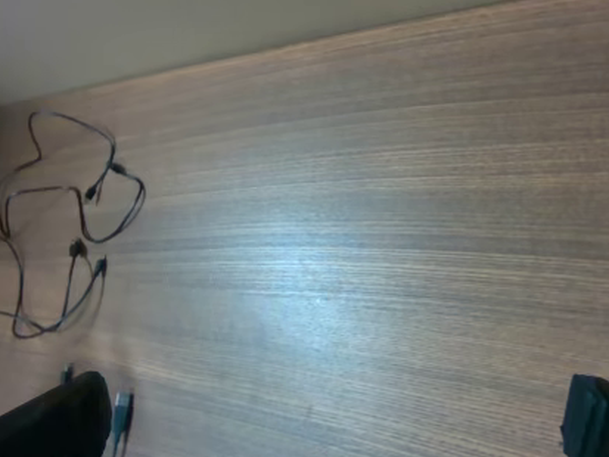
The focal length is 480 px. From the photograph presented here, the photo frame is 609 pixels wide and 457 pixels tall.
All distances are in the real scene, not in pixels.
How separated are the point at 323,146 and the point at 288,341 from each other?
7.53 inches

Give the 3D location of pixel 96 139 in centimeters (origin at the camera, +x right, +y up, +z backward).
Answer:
(-28.9, 12.5, -69.5)

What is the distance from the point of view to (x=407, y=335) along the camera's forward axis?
381 mm

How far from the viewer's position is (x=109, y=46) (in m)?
0.625

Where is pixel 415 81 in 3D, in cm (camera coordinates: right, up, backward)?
(10.5, 13.8, -44.1)

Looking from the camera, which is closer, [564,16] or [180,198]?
[564,16]

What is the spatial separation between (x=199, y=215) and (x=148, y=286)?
0.329ft

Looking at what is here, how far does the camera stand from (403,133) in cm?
43.3

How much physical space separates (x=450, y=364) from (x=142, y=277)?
1.199 feet

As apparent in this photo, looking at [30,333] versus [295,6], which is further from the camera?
[30,333]

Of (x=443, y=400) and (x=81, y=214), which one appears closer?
(x=443, y=400)

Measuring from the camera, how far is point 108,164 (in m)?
0.662

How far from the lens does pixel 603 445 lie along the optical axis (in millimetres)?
80

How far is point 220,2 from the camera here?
19.74 inches

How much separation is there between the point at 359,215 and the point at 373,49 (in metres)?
0.176

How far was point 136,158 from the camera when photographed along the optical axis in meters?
0.633

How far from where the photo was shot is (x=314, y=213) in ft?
1.515

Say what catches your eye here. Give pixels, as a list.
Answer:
- cables (78, 249)
